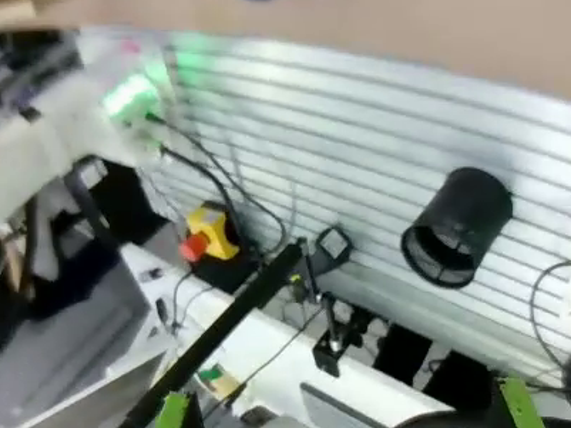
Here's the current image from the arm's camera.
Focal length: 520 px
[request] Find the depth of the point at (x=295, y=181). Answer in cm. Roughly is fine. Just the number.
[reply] 71
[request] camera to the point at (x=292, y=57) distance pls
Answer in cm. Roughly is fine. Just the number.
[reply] 57
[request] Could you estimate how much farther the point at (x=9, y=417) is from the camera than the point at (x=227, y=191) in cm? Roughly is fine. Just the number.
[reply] 225
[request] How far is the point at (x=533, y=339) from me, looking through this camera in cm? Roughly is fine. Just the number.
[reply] 59
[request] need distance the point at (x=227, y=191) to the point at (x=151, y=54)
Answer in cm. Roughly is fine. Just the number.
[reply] 25
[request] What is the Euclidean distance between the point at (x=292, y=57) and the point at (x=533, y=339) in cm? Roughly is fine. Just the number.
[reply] 45
